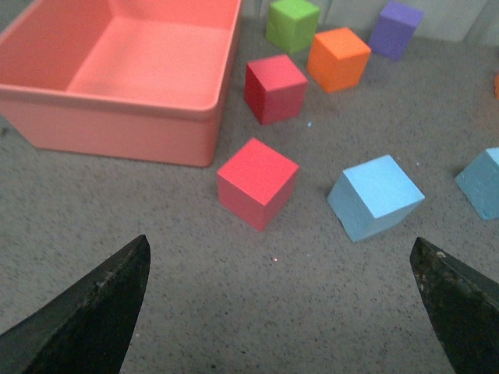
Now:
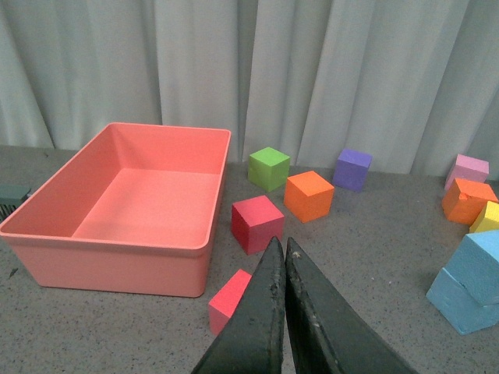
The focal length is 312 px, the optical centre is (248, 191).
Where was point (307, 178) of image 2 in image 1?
[339, 37]
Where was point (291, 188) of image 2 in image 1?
[318, 48]
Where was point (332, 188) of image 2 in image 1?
[368, 51]
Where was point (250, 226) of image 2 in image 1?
[267, 90]
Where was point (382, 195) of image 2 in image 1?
[424, 65]
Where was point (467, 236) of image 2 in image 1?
out of view
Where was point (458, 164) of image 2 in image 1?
out of view
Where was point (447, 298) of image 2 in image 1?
[480, 183]
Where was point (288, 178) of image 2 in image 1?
[316, 36]
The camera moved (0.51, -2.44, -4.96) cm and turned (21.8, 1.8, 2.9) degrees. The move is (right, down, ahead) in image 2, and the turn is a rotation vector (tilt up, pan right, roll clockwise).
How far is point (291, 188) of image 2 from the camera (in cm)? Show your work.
Match in image 1: (318, 48)
Lens distortion: small
With the camera's turn undone = (318, 48) rotated by (-21.8, -1.8, -2.9) degrees = (298, 173)
Disparity in y = 173 - 188 = -15 px
Pixels from centre = 173 - 191 = -18 px
Depth = (focal length * move down - pixels from centre * move ahead) / disparity = (312 * (-2.44) - (-18) * (-4.96)) / (-15) = (-761.28 - 89.28) / (-15) = -850.56 / (-15) = 56.7 cm
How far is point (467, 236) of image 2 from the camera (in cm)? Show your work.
Match in image 1: out of view, so can't triangulate
Estimated depth: about 35.8 cm
